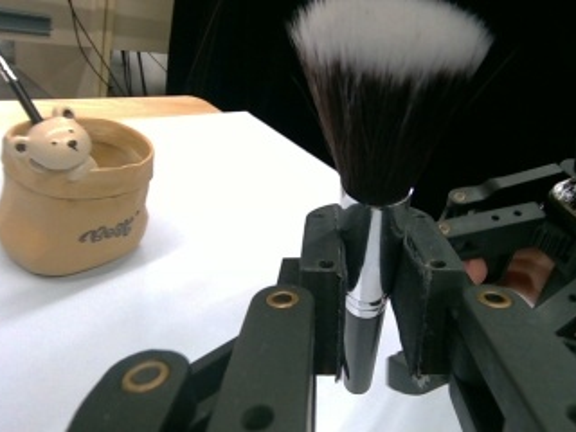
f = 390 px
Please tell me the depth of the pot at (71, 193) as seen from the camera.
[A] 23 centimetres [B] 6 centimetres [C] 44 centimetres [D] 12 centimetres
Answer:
A
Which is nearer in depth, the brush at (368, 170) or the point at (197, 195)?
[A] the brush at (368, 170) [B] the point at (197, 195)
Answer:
A
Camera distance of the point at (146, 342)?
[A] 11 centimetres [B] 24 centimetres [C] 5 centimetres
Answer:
B
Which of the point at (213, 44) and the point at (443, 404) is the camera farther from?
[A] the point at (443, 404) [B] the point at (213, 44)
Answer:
B
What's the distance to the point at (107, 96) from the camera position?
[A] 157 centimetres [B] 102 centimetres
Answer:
A
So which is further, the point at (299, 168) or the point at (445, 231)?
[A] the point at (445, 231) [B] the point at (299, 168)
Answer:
B
